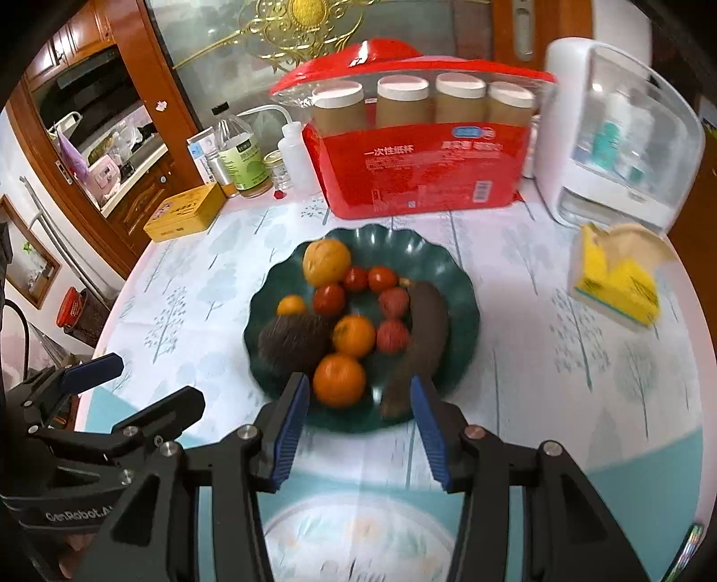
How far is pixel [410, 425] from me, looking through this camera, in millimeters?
225
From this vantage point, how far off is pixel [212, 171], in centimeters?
44
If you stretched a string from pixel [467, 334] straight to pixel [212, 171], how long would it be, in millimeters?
527
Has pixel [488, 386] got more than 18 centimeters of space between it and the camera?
yep
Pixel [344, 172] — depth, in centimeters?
29
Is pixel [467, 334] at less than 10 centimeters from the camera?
nope
